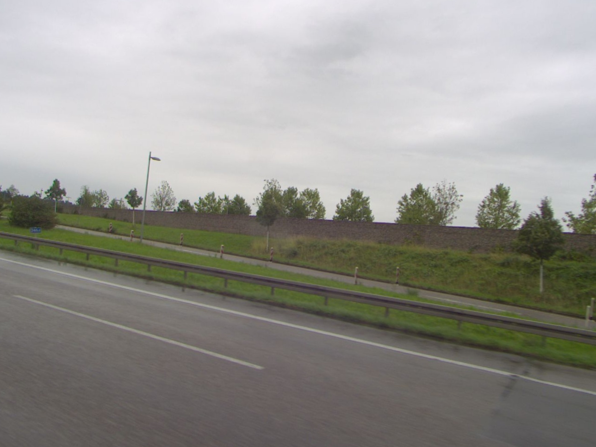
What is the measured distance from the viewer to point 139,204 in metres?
54.8

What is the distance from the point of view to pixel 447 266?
106 ft

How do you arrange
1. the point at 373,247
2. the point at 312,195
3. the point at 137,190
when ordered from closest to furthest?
the point at 373,247 → the point at 137,190 → the point at 312,195

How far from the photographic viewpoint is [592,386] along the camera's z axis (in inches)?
312

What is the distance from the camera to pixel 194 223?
191 feet

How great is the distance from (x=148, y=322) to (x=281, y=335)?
247 cm

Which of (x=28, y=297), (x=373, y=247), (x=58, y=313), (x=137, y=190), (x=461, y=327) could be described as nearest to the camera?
(x=58, y=313)

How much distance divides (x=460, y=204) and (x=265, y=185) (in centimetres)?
2234

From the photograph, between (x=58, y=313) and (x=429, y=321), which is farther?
(x=429, y=321)

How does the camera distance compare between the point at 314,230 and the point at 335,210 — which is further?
the point at 335,210

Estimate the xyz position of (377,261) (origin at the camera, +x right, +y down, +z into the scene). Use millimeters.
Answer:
(6113, 2865, 35226)

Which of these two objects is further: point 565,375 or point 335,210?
point 335,210

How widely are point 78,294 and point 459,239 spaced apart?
101 ft

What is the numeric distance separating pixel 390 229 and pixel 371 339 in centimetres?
3091

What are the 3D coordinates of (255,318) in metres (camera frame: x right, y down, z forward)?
(-1.00, 2.14, 10.57)

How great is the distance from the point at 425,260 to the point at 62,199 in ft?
192

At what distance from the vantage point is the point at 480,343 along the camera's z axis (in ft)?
36.4

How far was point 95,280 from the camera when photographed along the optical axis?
45.1ft

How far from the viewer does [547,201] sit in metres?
27.4

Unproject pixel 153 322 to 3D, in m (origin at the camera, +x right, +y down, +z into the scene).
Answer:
(-2.63, 1.75, 8.18)

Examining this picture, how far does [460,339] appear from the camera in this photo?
37.2 ft

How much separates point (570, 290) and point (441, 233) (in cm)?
1115

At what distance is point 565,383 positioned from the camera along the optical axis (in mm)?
7819
